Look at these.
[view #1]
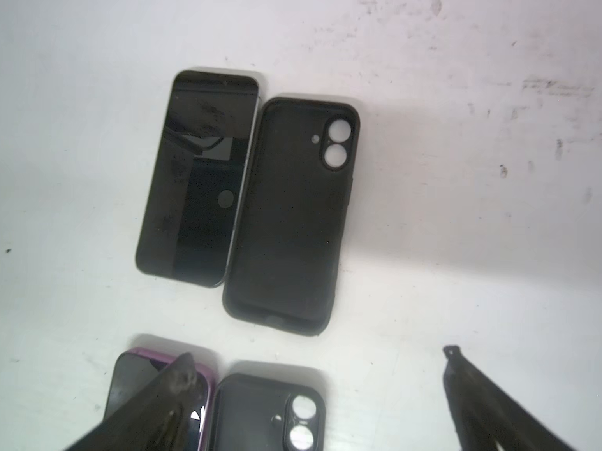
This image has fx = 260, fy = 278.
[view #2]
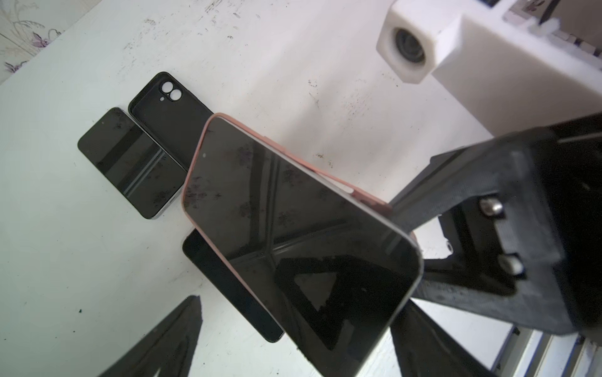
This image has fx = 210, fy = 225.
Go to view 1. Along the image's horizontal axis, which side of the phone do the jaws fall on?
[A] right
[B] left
[A] right
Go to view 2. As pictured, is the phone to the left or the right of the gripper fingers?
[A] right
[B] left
[B] left
